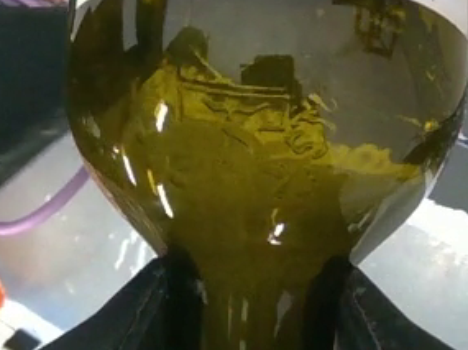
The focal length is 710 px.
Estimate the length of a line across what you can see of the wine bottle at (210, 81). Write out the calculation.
Physical size ≈ 6.6 cm
Edge pixels: (69, 81), (465, 81)
Apparent size = 465 − 69 = 396 px
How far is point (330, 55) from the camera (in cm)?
10.4
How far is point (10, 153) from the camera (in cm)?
16.7
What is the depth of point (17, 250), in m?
0.645
